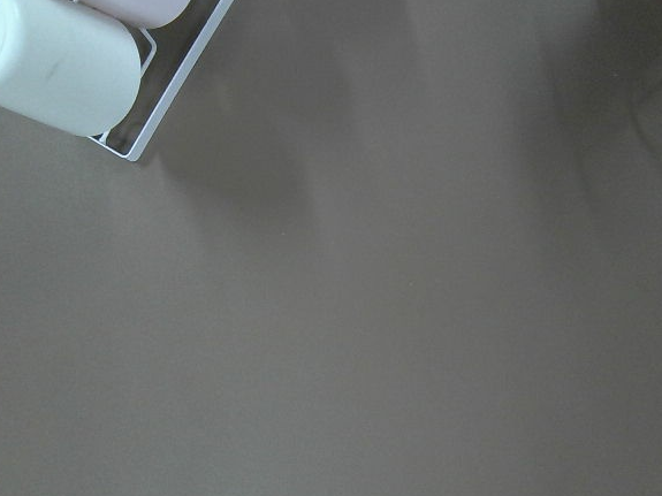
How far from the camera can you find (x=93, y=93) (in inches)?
11.57

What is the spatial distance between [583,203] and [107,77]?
31.2cm

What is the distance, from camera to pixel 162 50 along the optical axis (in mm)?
406

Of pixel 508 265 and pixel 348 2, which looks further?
pixel 348 2

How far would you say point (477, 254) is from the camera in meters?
0.374

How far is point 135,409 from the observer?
15.57 inches

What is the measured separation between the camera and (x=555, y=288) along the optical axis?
36.6cm

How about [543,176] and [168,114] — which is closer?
[543,176]

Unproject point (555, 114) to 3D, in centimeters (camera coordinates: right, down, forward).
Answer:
(15.7, -9.3, 37.3)

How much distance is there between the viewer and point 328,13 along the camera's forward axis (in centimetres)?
39.7

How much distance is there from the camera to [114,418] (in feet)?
1.302

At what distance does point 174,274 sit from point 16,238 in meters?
0.130

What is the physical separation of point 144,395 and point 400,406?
0.613 feet

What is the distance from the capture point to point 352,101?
391 millimetres

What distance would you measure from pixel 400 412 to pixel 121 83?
276 millimetres

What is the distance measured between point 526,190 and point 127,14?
0.915 feet

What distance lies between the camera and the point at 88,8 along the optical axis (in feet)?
0.958

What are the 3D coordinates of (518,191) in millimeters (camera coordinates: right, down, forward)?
(131, -39, 373)

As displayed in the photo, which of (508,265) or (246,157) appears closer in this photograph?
(508,265)

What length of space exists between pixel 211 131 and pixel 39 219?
150 millimetres

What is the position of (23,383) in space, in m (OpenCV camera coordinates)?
(-0.233, 0.103, 0.407)
